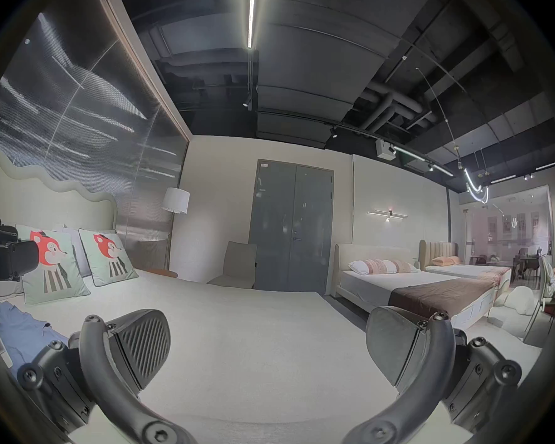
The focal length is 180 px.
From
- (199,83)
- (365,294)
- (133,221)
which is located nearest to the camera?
(133,221)

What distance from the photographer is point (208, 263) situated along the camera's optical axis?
2.784 m

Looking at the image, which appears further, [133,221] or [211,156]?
[211,156]

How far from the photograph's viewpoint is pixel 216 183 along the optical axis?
2961mm

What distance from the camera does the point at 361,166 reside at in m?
3.332

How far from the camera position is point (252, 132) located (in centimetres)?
313.6

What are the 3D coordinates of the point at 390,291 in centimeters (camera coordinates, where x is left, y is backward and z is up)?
(-120.5, -156.1, -73.0)

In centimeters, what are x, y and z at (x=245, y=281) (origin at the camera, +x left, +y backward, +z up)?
(35.0, -188.3, -66.2)

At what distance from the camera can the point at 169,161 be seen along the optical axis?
2.401m

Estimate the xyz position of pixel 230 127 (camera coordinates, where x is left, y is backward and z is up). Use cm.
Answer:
(91.6, -311.8, 187.9)

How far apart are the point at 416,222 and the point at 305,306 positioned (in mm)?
3898

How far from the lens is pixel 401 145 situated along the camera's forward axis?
2.570 metres

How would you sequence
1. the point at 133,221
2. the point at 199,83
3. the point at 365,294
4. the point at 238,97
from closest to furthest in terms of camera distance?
the point at 133,221
the point at 365,294
the point at 199,83
the point at 238,97

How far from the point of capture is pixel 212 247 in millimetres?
2826

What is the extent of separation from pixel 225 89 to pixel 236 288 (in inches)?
142.42

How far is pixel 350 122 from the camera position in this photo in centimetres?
334.5

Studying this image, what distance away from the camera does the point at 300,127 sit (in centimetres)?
273.3

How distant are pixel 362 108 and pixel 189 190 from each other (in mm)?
3861

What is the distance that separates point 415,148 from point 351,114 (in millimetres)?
1744

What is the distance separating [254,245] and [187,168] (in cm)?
204.8

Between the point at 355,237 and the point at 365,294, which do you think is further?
the point at 355,237

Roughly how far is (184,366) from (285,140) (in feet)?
11.267
